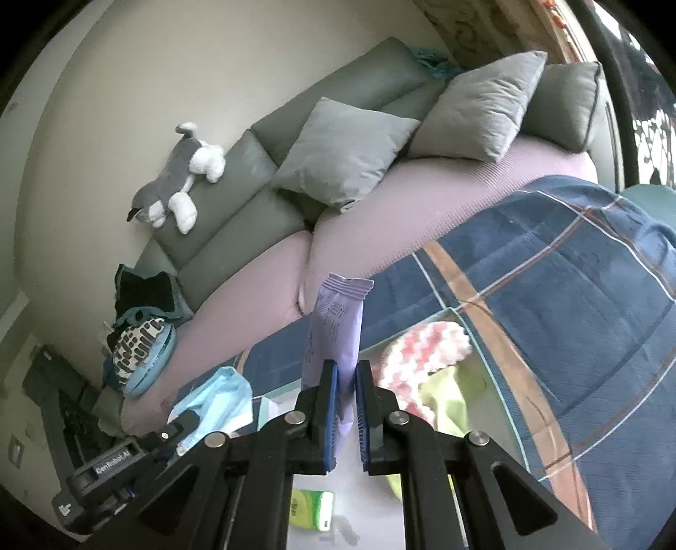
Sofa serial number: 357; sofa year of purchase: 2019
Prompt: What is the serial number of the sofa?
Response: The sofa's serial number is 357.

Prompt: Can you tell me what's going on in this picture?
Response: A black gripper holds a slim purple packet above a white tray with soft cloths in it, in front of a sofa with grey cushions.

Prompt: Which is farther away in this picture, the plush dog at (178, 178) or the pink-and-white knitted cloth at (423, 356)?
Response: That's the plush dog.

Prompt: I wonder if the purple sachet at (336, 326) is further away from the camera than the point at (368, 504).
Response: No.

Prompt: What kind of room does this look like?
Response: A living room with a sofa

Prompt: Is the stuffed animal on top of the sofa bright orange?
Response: No, the stuffed animal is grey and white.

Prompt: Estimate depth: the point at (389, 120). Round it.
Response: The point at (389, 120) sits about 64 centimetres away.

